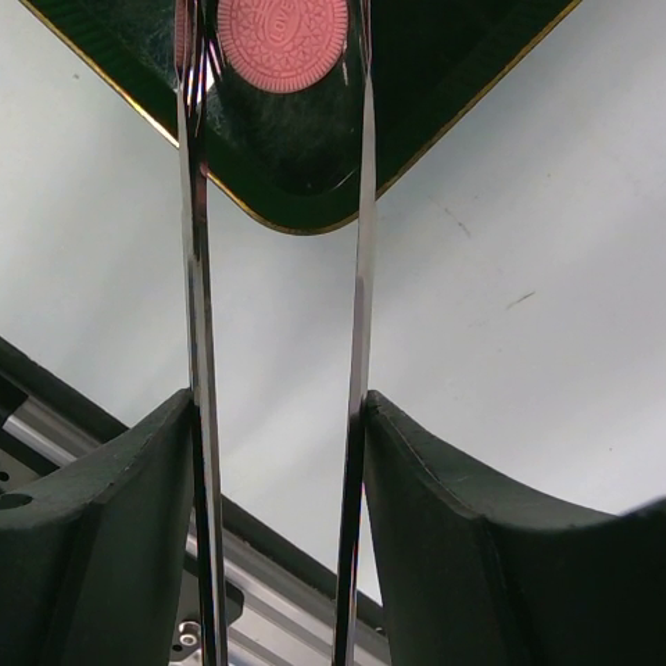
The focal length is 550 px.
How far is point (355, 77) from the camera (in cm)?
19.6
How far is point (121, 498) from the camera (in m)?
0.078
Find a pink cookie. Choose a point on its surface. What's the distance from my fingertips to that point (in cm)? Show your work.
Where the fingertips would meet: pixel (278, 398), depth ≈ 14.9 cm
Pink cookie: pixel (283, 45), depth ≈ 18.6 cm
Forward = object depth - fingertip depth = 18.6 - 14.9 = 3.7 cm
Right of the fingertips ≈ 0.2 cm
Down from the fingertips ≈ -11.8 cm
Total distance = √(forward² + right² + down²) = √(3.7² + 0.2² + (-11.8)²) = 12.4 cm
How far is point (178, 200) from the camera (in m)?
0.221
